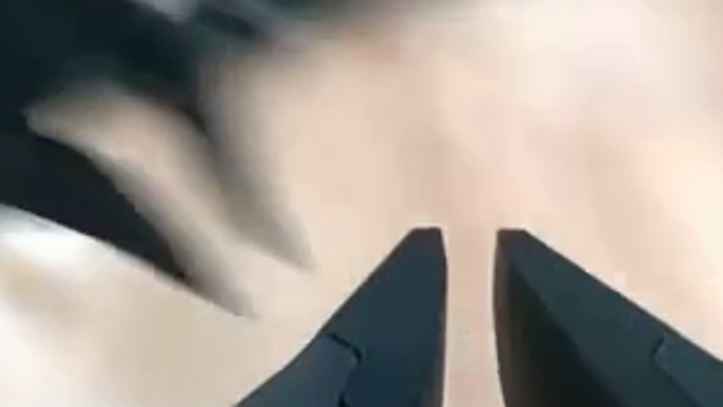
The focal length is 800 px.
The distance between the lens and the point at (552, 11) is 502 millimetres.
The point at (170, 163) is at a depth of 560 millimetres.
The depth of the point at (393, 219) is 451 millimetres.
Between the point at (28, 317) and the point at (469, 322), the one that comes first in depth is the point at (469, 322).
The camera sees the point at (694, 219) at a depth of 378 millimetres.
